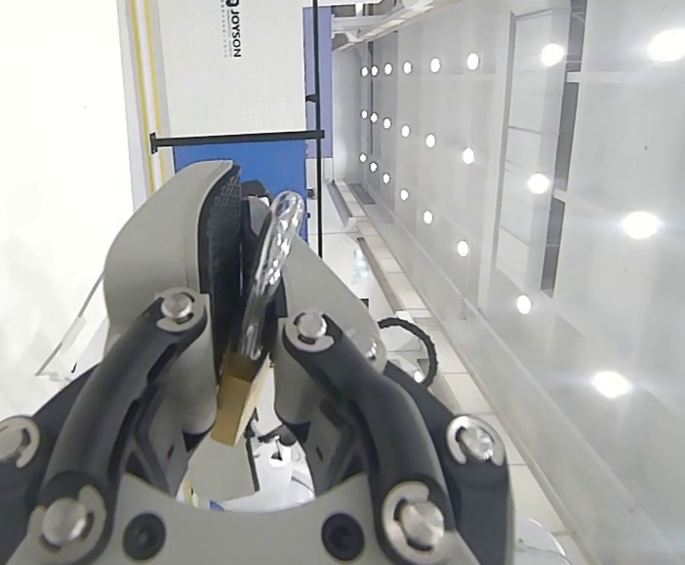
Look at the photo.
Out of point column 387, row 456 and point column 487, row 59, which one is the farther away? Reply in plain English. Point column 487, row 59.
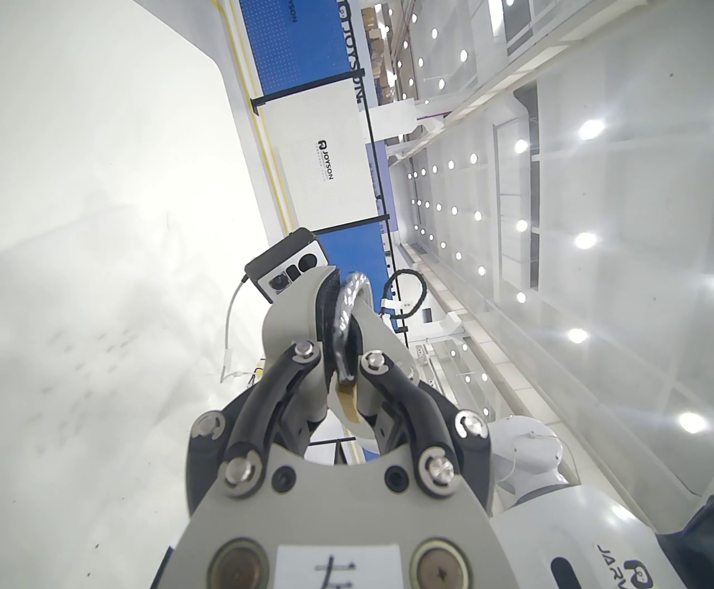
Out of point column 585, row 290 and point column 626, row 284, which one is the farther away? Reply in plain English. Point column 585, row 290.
